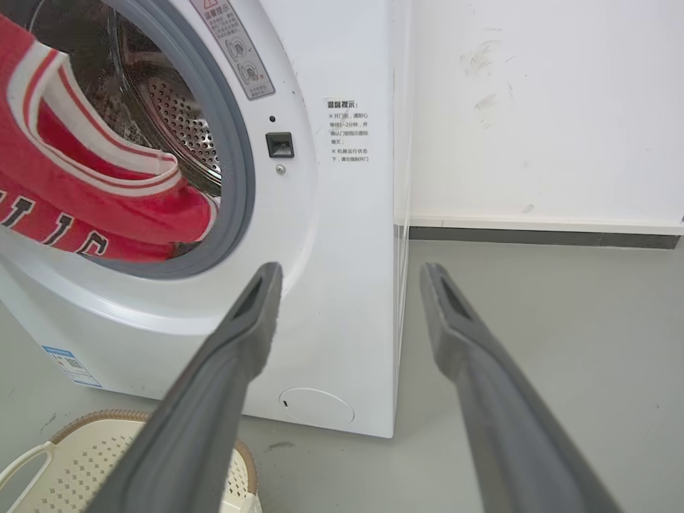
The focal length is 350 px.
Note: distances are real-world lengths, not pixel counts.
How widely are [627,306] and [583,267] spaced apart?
5.58 inches

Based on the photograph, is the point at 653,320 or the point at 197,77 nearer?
the point at 197,77

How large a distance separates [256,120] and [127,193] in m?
0.133

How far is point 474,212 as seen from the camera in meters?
0.925

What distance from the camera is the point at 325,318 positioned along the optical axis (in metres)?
0.394

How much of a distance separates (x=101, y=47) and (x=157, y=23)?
48.8 centimetres

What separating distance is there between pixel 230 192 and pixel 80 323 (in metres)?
0.369

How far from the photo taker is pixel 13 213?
0.269m

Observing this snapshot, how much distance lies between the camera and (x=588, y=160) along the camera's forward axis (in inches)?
30.71

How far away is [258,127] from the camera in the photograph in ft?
0.973

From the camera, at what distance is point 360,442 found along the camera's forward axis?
56.1cm

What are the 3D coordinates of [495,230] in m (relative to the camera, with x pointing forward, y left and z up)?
(0.936, -0.417, 0.072)

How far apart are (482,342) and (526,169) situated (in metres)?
0.885

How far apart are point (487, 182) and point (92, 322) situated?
86.6 cm

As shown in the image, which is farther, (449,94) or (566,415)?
(449,94)

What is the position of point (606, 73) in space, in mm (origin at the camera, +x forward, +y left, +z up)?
(675, -538, 372)

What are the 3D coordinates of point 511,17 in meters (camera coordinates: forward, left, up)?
(0.658, -0.333, 0.471)

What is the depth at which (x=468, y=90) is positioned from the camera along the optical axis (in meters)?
0.755

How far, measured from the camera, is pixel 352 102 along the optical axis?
250 millimetres

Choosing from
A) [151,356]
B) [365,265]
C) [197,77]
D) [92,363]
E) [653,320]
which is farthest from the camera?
[653,320]

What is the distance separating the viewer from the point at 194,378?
0.233 ft

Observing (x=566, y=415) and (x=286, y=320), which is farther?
(x=566, y=415)

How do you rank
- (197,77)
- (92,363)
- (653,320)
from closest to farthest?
(197,77), (92,363), (653,320)
